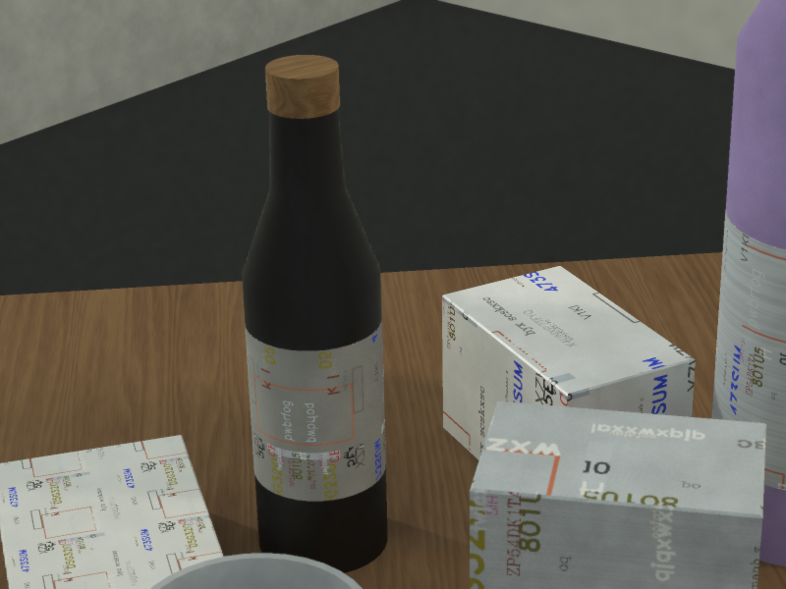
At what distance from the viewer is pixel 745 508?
0.555 m

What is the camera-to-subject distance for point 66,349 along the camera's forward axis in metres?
1.012

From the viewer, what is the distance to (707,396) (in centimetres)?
95.0

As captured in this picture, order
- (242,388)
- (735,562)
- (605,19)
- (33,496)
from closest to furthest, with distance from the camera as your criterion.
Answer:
(735,562) → (33,496) → (242,388) → (605,19)

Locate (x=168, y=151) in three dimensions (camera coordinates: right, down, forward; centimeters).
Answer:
(-41.3, -26.3, 330.7)

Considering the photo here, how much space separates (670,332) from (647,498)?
1.521 ft

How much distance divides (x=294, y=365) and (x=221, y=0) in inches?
118.52

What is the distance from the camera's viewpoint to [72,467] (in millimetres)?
824

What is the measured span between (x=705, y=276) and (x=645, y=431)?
49.7cm

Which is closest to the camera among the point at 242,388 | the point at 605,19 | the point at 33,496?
the point at 33,496

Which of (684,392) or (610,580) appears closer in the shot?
(610,580)

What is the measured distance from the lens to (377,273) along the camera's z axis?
0.770 meters

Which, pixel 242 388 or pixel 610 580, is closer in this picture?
pixel 610 580

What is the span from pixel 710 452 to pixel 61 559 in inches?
12.00

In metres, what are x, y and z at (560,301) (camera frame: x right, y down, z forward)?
(0.082, 0.004, 0.881)

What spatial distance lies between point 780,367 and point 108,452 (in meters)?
0.308

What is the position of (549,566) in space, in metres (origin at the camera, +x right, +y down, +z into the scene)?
(0.050, 0.087, 0.574)

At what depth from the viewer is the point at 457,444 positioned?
0.911 metres

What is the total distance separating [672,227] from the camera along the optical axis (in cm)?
295.6

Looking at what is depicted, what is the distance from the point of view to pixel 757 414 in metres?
0.786

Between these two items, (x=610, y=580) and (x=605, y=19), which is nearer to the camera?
(x=610, y=580)

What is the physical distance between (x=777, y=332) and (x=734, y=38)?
2957 mm

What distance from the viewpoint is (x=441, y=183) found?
314.6cm
